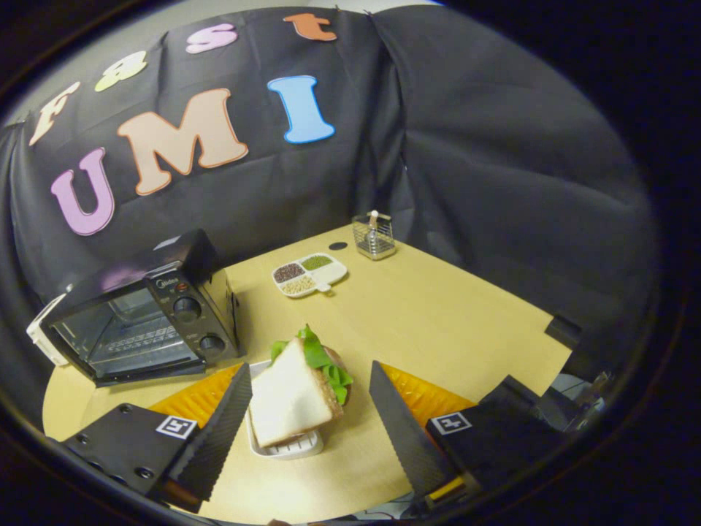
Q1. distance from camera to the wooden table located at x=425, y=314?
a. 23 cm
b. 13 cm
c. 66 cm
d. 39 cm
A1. d

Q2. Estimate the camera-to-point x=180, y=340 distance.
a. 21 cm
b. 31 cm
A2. b

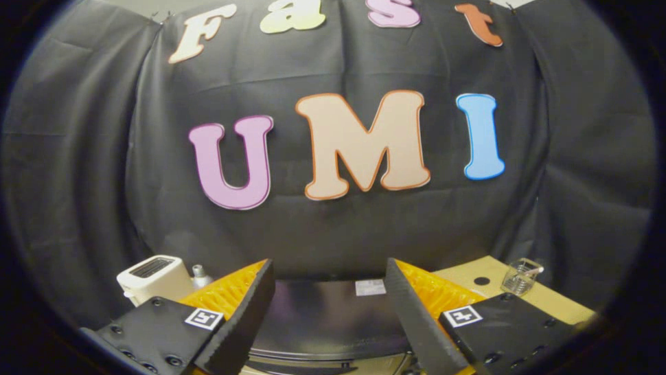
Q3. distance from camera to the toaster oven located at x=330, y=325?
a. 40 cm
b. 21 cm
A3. a

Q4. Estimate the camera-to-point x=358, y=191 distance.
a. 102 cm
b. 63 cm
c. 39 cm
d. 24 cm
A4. b

